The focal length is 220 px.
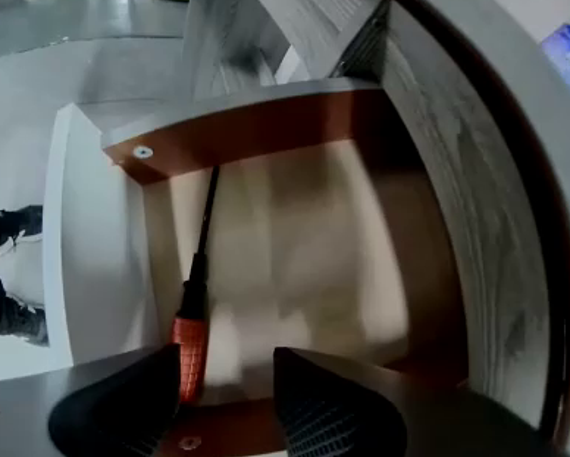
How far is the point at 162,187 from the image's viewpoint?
13.5 cm

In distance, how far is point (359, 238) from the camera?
0.15m

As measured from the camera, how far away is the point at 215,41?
46.8cm

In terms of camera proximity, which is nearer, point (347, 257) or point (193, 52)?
point (347, 257)

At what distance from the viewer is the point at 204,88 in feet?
1.94

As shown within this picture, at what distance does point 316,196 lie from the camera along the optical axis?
0.15 metres

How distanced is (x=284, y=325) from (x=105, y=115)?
907 millimetres

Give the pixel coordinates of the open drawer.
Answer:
[240,138]

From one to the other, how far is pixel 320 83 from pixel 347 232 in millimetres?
92

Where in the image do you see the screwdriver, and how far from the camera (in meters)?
(191,309), 0.120 meters

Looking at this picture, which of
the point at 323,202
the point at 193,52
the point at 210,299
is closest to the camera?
the point at 210,299

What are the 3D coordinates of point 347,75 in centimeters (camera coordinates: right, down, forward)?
(4.0, -8.7, 11.7)

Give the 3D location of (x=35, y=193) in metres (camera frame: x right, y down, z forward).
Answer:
(-0.703, -0.118, 0.380)

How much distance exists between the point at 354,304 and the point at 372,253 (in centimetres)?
3.6

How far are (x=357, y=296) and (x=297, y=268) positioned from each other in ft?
0.15

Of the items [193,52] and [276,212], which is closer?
[276,212]

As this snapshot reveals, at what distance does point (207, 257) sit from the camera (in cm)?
13.2

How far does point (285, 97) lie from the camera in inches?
4.19

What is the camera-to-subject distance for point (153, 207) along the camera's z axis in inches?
5.16
